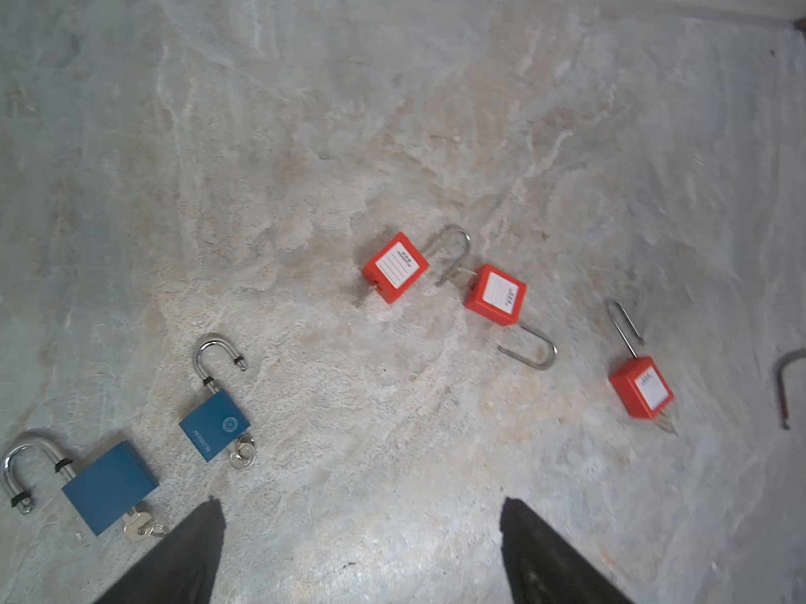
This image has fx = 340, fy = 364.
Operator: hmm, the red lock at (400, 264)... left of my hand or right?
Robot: I'm going with right.
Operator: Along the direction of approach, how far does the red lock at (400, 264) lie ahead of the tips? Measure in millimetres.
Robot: Approx. 220mm.
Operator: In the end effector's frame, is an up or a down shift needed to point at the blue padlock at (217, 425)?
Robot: It's down.
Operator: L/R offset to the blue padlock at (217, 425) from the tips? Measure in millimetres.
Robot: Best guess: 103mm to the left.
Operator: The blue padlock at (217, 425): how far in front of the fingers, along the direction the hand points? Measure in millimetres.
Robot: Close to 132mm.
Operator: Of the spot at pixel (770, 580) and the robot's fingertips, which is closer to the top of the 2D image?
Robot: The robot's fingertips are closer to the top edge than the spot at pixel (770, 580).
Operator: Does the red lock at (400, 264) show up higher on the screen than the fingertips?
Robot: Yes.
